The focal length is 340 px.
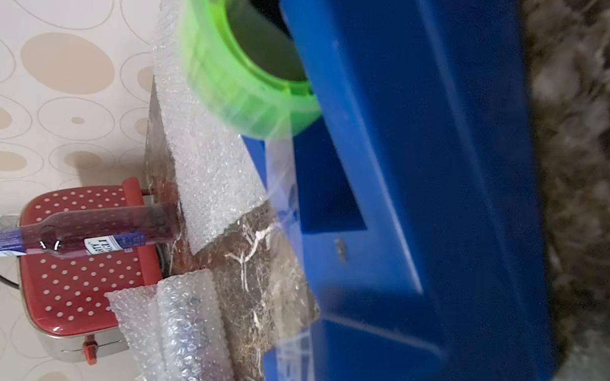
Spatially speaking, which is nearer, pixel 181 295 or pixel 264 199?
pixel 264 199

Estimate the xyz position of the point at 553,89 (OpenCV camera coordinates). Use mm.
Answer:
(65, -24, 88)

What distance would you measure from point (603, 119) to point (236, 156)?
233 mm

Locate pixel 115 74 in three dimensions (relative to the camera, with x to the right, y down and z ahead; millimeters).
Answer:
(-283, -158, 560)

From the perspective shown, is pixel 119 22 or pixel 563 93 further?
pixel 119 22

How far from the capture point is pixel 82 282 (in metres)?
0.537

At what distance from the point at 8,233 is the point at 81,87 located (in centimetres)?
24.7

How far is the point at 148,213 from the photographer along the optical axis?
1.557 ft

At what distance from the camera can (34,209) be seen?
1.895 feet

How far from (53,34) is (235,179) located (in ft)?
1.239

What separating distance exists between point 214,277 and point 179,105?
180mm

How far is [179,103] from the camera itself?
39.7 cm

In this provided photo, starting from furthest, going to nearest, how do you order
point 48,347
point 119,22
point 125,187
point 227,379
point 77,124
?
1. point 125,187
2. point 77,124
3. point 48,347
4. point 119,22
5. point 227,379

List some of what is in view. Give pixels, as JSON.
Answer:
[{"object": "blue tape dispenser", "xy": [411, 194]}]

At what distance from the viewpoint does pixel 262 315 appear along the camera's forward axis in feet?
0.866

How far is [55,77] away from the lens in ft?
1.765

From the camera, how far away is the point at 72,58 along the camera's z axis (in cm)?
51.9

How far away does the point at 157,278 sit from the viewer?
57.6 cm
